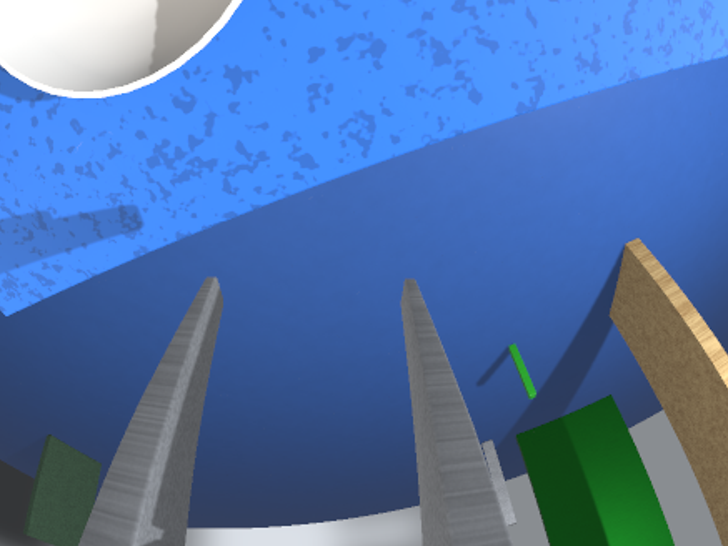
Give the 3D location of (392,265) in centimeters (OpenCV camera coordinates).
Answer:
(8.6, -2.2, 118.9)

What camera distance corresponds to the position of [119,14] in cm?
11.8

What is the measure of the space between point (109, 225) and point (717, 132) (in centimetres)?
173.9

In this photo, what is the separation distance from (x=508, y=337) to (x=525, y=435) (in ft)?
4.545

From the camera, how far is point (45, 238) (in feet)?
0.642

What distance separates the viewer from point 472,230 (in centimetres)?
113.6

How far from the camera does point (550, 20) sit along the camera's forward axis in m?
0.150

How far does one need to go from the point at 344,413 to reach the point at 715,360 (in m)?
1.585

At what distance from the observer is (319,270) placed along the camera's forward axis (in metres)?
1.163

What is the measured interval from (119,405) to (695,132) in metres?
2.743

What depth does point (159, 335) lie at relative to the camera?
1.292 meters

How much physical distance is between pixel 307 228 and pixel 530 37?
3.038ft

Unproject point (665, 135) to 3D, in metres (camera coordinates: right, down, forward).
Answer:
(1.005, -0.418, 0.976)

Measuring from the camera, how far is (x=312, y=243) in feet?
3.575

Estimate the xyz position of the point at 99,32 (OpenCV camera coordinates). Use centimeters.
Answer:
(-11.4, -10.1, 11.9)

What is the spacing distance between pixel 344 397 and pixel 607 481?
6.341ft

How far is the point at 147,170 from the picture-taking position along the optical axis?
17.9 cm

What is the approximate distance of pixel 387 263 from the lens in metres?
1.181
